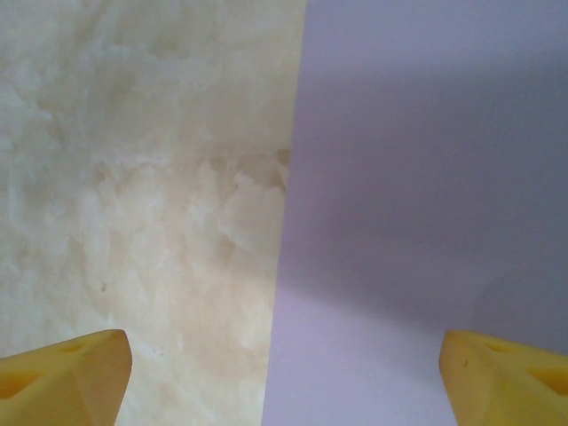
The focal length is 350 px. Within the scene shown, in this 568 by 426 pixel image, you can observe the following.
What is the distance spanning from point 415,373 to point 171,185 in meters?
0.135

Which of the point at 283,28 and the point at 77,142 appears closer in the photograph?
the point at 283,28

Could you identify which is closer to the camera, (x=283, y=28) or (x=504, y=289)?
(x=504, y=289)

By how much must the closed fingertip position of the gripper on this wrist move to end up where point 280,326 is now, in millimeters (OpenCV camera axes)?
(-2, 9, 48)

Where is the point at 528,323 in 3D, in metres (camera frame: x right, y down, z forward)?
(0.069, 0.030, 0.097)

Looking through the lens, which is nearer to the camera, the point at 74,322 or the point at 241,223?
the point at 241,223

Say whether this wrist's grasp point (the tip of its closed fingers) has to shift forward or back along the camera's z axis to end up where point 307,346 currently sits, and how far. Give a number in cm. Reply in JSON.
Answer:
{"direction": "forward", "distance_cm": 4.1}

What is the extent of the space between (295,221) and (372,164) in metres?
0.036

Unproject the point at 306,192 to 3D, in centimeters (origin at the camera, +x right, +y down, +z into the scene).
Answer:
(0.9, -1.0, 13.5)

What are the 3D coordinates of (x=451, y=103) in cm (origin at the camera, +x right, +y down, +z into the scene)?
(5.2, -3.5, 10.8)

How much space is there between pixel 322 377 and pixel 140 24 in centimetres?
20.0

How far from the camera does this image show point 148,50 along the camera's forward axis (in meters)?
0.186

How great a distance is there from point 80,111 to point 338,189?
18.7 cm

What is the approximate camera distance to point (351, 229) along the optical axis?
0.410 ft

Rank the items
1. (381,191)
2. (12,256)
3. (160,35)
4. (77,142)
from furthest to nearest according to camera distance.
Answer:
(12,256) → (77,142) → (160,35) → (381,191)

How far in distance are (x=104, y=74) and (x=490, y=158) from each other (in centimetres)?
21.2

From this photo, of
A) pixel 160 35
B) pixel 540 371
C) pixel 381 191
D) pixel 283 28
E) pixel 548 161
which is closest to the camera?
pixel 540 371

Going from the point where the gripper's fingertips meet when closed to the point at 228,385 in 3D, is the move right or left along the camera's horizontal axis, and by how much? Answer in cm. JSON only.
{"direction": "left", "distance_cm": 2.6}

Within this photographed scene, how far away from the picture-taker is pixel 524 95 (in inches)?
3.85

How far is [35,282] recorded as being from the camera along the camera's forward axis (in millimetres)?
254

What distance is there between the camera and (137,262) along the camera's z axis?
0.625 feet

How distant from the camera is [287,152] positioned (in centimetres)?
14.0

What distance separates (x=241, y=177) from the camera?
15.2cm

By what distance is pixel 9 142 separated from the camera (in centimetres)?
28.0

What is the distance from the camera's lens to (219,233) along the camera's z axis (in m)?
0.158

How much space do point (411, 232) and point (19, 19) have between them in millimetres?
335

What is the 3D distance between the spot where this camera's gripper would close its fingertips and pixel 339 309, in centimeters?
3.9
